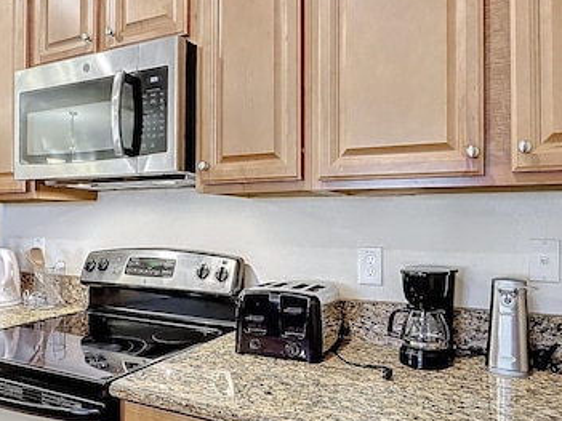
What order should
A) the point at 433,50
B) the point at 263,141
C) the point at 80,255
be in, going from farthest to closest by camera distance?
the point at 80,255 → the point at 263,141 → the point at 433,50

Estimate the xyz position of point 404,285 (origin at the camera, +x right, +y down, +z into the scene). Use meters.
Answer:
(0.34, 0.21, 1.33)

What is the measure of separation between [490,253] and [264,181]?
2.27ft

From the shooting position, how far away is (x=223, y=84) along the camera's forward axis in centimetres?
143

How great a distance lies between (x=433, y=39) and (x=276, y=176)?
1.74 feet

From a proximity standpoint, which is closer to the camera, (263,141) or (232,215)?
(263,141)

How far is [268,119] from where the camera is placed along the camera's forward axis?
1.36m

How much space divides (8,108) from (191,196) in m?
0.81

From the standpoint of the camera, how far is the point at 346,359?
136 cm

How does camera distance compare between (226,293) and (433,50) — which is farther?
(226,293)

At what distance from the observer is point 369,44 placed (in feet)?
4.01

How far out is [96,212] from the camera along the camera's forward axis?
2151 mm

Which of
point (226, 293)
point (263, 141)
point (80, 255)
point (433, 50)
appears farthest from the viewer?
point (80, 255)

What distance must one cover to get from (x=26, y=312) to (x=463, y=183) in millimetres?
1808

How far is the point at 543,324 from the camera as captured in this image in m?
1.31

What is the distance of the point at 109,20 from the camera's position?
64.3 inches

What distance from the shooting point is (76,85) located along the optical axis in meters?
1.63

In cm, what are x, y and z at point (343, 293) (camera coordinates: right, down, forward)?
(21, 28, 160)

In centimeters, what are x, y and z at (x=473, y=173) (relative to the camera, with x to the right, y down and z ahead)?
(45, -9, 111)

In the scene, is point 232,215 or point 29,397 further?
point 232,215

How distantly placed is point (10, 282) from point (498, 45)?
7.04 feet

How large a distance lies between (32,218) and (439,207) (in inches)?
74.2

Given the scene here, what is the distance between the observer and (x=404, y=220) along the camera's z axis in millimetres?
1522
